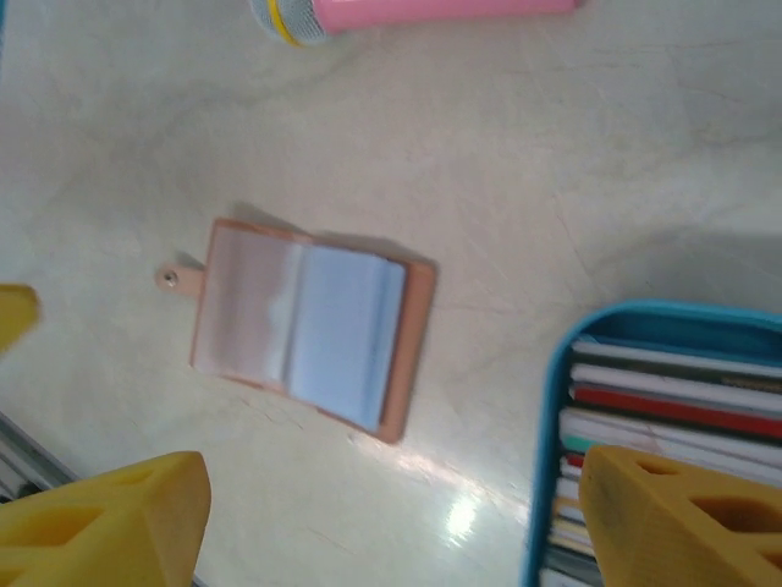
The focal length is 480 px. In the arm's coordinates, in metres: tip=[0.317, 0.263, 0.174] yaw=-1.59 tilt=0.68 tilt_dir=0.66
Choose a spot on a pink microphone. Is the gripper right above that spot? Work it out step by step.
Pink microphone: at (297, 21)
Going straight down, the gripper lands at: (542, 380)
Error right in the image ~ -0.115 m
Error up in the image ~ 0.193 m
Image right, in the arm's axes = (cos(yaw), sin(yaw)) = (cos(-1.59), sin(-1.59)) = (-0.019, -1.000)
Image up, in the arm's axes = (-sin(yaw), cos(yaw)) = (1.000, -0.019)
Move = error right * image right + error up * image up = -0.115 * (-0.019, -1.000) + 0.193 * (1.000, -0.019) = (0.195, 0.111) m
New position = tip + move = (0.317, 0.263) + (0.195, 0.111) = (0.512, 0.374) m
Distance to move = sqrt(0.195**2 + 0.111**2) = 0.224 m
Lined up (within 0.02 m)? 0.224 >= 0.02, so no
